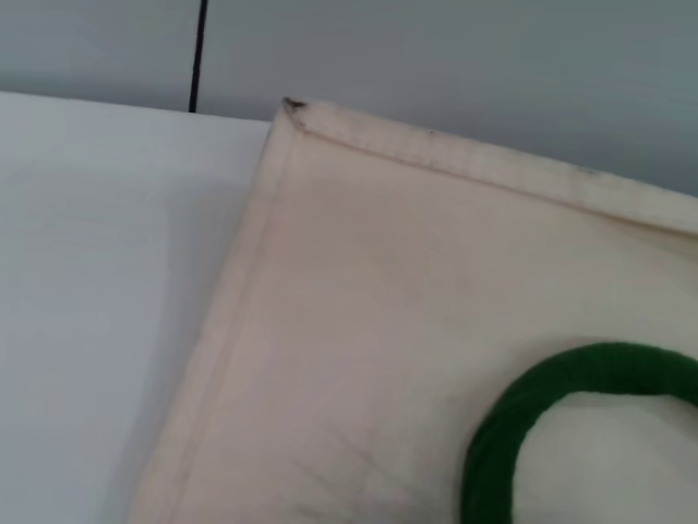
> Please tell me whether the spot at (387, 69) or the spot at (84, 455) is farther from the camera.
The more distant is the spot at (387, 69).
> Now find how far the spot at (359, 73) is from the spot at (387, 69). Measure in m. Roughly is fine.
Best guess: 0.01 meters.
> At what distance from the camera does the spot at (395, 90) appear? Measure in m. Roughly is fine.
It's 0.27 meters away.
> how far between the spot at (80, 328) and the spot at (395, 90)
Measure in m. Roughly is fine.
Close to 0.15 meters.
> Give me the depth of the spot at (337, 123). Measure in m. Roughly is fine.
It's 0.24 meters away.
